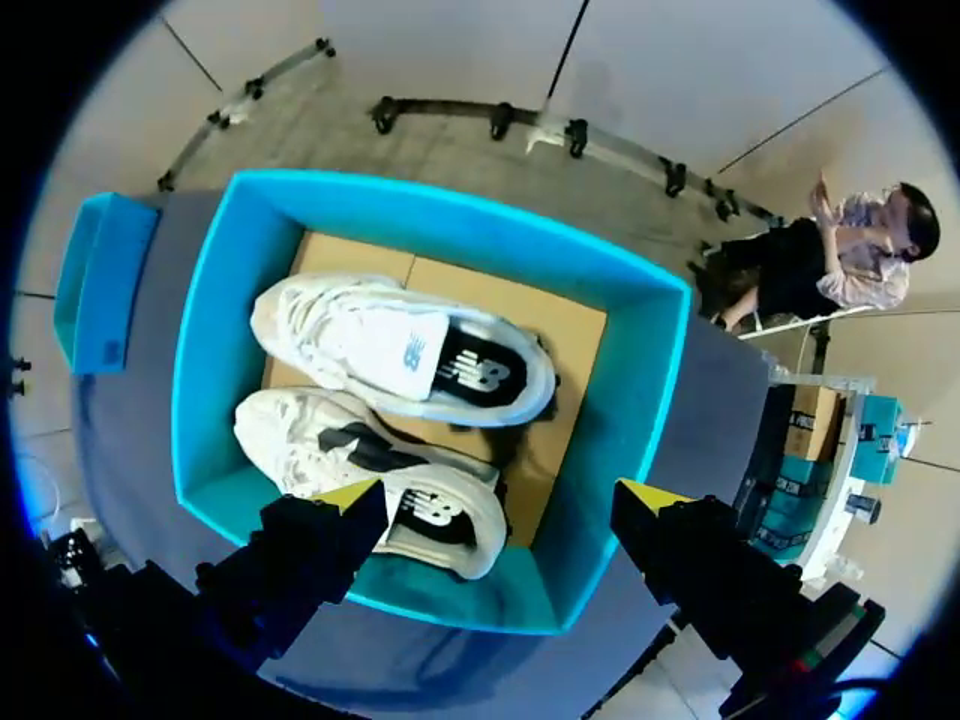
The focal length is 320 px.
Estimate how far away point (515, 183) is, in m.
1.084
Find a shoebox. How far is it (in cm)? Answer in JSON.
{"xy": [537, 588], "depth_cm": 25.0}
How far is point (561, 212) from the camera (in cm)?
110.7
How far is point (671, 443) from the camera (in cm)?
34.7
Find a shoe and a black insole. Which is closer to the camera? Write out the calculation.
Shoe: pixel (422, 356), depth ~ 20.5 cm
Black insole: pixel (485, 374), depth ~ 27.0 cm
Compare the depths: 20.5 < 27.0
Closer to the camera: shoe
